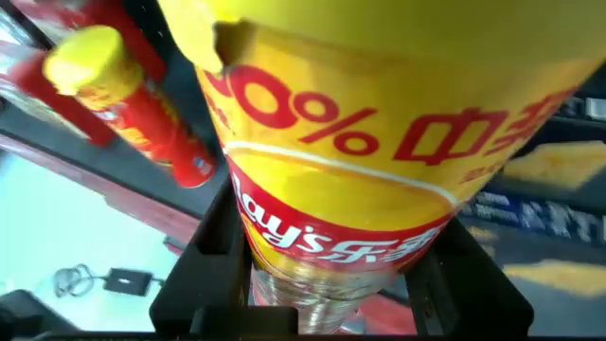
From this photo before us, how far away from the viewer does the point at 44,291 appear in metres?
1.367

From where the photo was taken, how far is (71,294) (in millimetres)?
1340

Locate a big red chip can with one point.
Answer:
(380,142)

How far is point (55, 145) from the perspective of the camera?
21.72 inches

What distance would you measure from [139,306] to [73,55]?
1308 millimetres

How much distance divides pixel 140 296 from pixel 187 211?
1102 millimetres

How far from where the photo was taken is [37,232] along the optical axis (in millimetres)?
1464

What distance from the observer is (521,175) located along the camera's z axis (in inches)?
13.09

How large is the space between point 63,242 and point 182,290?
1.789 m

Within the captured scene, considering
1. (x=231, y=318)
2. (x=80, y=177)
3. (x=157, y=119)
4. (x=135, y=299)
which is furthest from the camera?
(x=135, y=299)

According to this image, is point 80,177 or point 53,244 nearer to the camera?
point 80,177

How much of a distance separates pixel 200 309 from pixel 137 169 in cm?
48.1

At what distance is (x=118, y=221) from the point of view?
4.748 feet

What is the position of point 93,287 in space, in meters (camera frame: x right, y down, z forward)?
(-0.903, 0.516, 1.336)

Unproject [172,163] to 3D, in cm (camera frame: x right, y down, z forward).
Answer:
(-14.5, -0.6, 35.0)

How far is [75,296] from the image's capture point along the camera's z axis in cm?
133.3

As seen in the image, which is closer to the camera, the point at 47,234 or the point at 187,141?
the point at 187,141

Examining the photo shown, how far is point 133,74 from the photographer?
26.5 cm
